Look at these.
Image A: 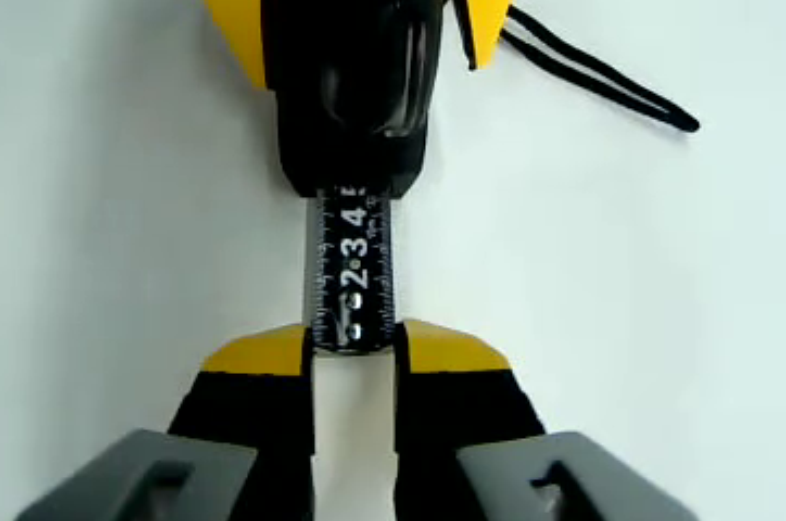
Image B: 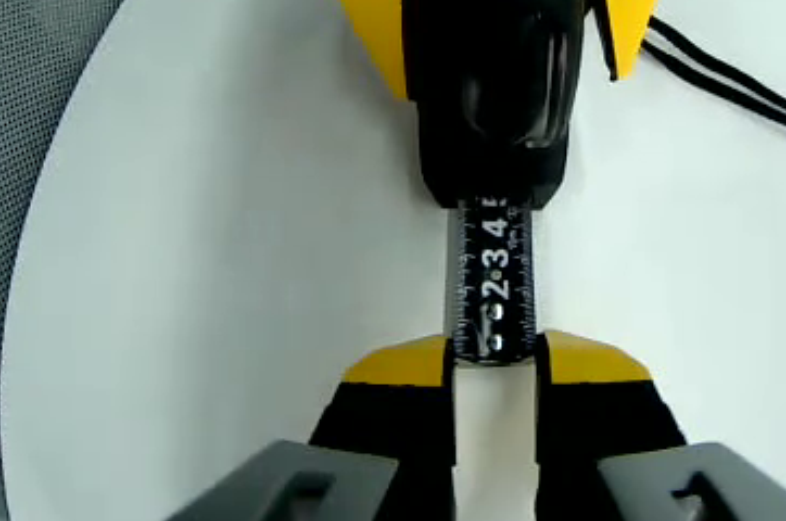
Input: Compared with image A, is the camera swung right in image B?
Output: no
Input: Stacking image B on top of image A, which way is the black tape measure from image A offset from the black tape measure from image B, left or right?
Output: left
